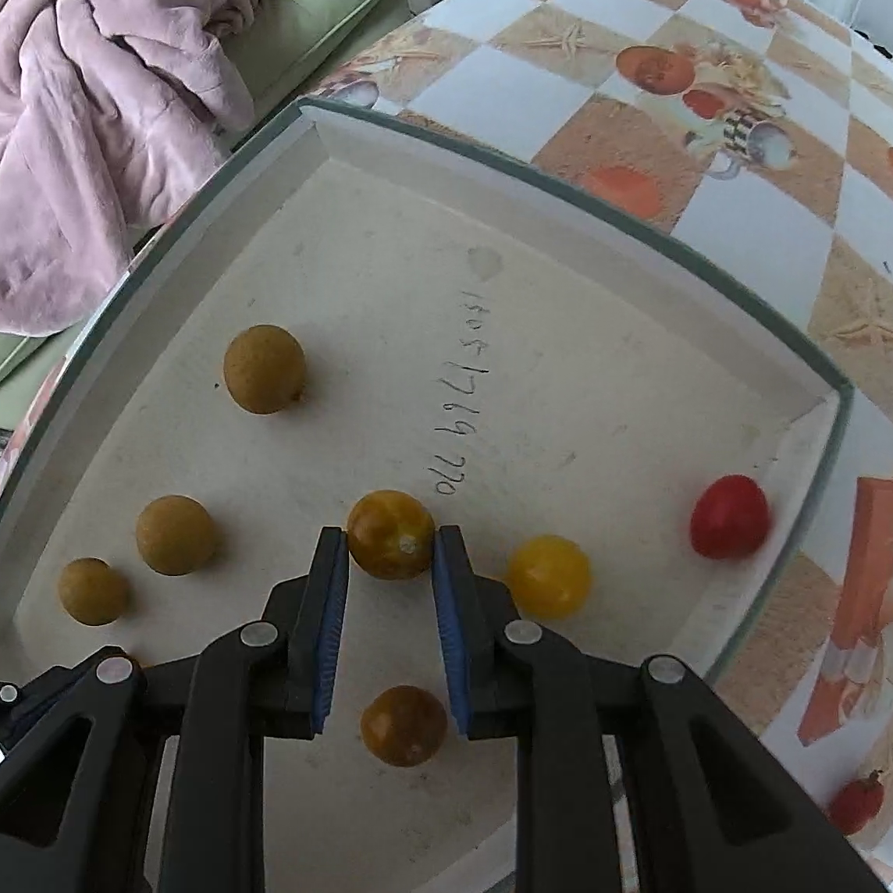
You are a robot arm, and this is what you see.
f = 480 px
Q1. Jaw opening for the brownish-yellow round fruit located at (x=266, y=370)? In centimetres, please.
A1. About 2.5 centimetres, judging by the image.

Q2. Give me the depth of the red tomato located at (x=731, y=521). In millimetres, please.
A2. Its depth is about 97 millimetres.

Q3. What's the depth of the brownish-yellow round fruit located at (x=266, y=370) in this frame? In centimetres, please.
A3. Roughly 13.3 centimetres.

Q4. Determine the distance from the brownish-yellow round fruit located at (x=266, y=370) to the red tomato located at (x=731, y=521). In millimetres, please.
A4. That's roughly 133 millimetres.

